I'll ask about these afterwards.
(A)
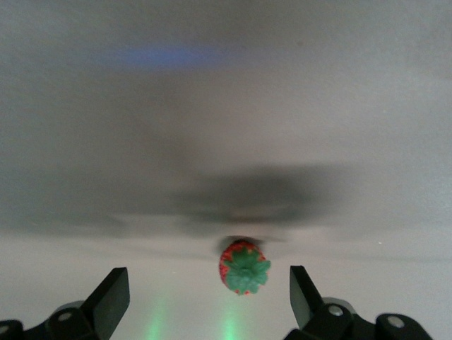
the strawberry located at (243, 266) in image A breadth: 0.03 meters
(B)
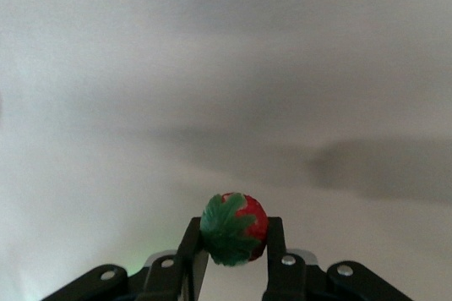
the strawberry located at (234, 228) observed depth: 0.14 meters
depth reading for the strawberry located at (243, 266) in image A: 0.16 meters
